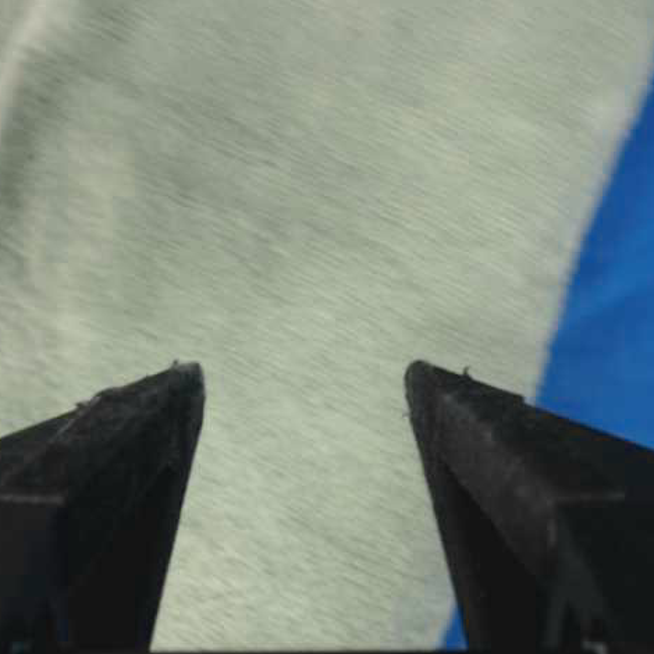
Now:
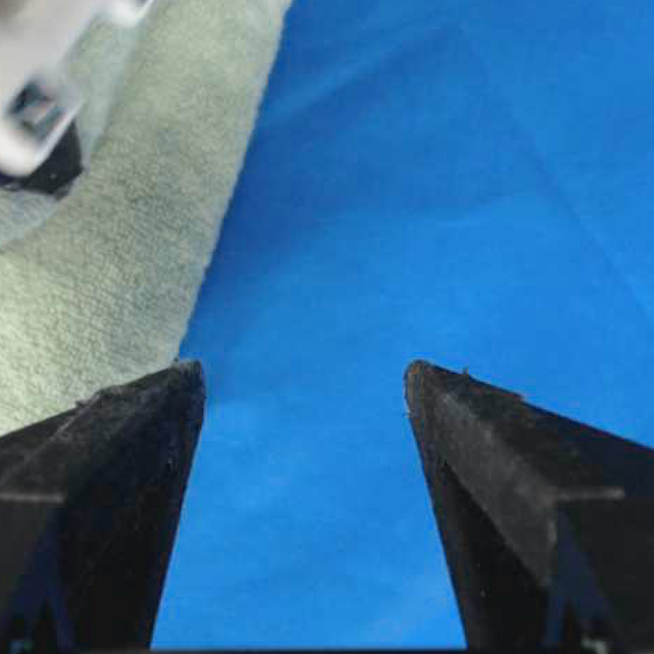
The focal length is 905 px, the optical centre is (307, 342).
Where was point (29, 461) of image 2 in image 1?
on the gripper
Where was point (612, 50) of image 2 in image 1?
out of view
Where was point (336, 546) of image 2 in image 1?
out of view
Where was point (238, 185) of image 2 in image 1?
hidden
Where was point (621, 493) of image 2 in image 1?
on the gripper
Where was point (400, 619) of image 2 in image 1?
out of view
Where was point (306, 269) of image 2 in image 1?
hidden
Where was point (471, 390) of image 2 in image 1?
on the gripper
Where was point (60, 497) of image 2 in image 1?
on the gripper
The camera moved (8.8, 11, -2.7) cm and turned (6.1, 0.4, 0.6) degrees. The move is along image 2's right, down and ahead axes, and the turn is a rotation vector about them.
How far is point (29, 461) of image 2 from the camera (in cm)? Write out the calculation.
Match in image 1: it moves with the camera, so can't triangulate
Depth by eye ≈ 10.1 cm
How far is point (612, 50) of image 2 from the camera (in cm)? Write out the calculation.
Match in image 1: out of view, so can't triangulate
Depth by eye ≈ 33.0 cm
